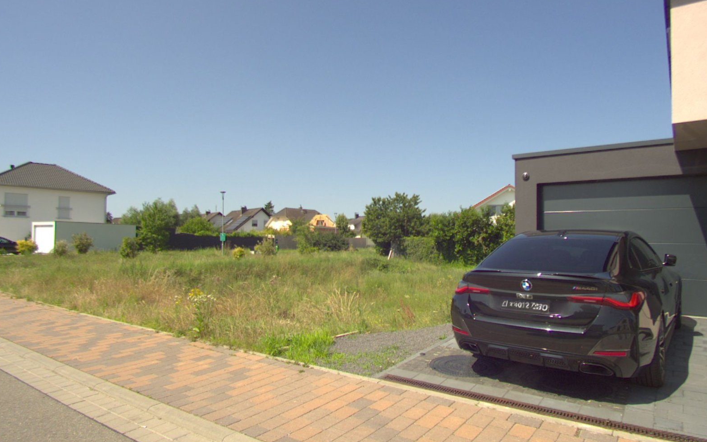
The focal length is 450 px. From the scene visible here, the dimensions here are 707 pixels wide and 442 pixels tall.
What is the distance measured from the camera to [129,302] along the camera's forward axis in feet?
29.6

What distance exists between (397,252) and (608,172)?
37933mm

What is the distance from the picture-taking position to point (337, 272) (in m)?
29.9

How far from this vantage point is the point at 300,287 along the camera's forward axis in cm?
2195

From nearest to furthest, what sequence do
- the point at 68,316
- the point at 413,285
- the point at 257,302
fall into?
the point at 68,316, the point at 257,302, the point at 413,285

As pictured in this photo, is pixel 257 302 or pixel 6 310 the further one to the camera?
pixel 257 302

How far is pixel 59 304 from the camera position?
9.50 m

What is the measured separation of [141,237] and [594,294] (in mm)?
37744

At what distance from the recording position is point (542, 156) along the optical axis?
8366 mm

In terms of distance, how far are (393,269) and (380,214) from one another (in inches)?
471

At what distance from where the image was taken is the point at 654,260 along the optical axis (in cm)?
602

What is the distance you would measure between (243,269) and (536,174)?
58.5 feet

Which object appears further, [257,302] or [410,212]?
[410,212]

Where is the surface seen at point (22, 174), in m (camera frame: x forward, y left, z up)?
(40.73, 30.44, 4.12)

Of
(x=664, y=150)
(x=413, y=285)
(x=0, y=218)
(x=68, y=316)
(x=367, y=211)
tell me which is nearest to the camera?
(x=664, y=150)

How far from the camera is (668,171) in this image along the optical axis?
727 centimetres

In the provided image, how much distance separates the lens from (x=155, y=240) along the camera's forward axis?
37.9 meters

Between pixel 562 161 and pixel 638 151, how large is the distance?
1157 mm

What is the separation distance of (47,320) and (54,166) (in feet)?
148

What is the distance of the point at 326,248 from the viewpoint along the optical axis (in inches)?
1954

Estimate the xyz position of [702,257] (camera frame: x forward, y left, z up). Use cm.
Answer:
(718, -554, -56)

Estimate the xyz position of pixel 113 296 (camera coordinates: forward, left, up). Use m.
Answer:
(9.60, 5.20, -1.59)

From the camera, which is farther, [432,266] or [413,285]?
[432,266]
